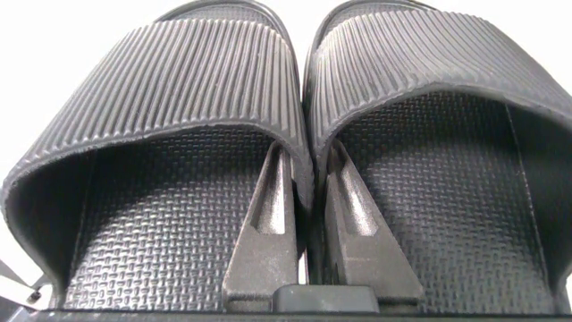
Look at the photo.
Input: How far off is the spot at [427, 122] from whoever took this picture? (Unit: cm) No need to be exact.
Output: The camera is 12 cm from the spot at [427, 122].
Input: What's the depth to the spot at [379, 139]? (Unit: cm) No need to be exact.
Output: About 12 cm from the camera.
Input: How far is the spot at [407, 148] from where the picture was taken? (Unit: cm) No need to be exact.
Output: Its depth is about 12 cm.
